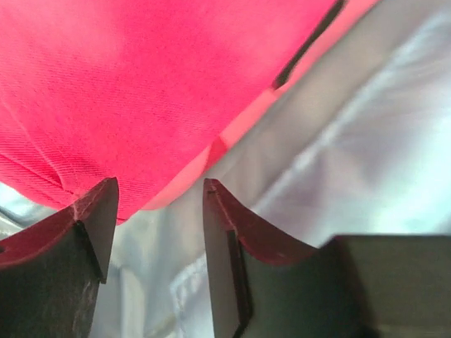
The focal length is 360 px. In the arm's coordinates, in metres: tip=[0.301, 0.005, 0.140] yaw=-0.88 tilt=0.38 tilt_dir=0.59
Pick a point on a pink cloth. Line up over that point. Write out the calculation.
Pink cloth: pixel (60, 60)
Where the gripper would land: (157, 134)
Offset right in the picture ≈ -0.044 m
Offset up in the picture ≈ 0.041 m
Picture right, in the arm's axes = (cos(yaw), sin(yaw)) = (cos(-0.88), sin(-0.88)) = (0.637, -0.771)
Picture up, in the arm's axes = (-sin(yaw), cos(yaw)) = (0.771, 0.637)
Move = offset right · picture right + offset up · picture up = -0.044 · (0.637, -0.771) + 0.041 · (0.771, 0.637) = (0.004, 0.060) m
Target = tip + move = (0.301, 0.005) + (0.004, 0.060) = (0.305, 0.065) m
Length of the move = √(0.004² + 0.060²) = 0.060 m
Already lined up (within 0.02 m)? 0.060 ≥ 0.02, so no
